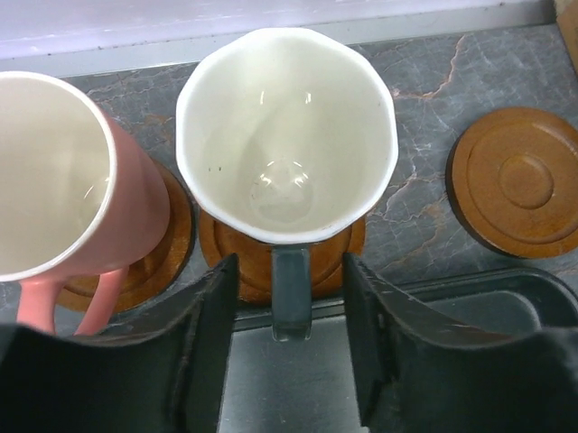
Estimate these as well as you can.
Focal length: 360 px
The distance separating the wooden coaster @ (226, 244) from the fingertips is nine centimetres.
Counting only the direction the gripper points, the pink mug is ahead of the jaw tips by seven centimetres.
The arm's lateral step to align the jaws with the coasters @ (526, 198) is seventeen centimetres to the right.
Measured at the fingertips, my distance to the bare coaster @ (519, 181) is twenty centimetres.
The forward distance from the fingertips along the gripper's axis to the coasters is nine centimetres.
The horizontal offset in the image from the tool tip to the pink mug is fourteen centimetres to the left.
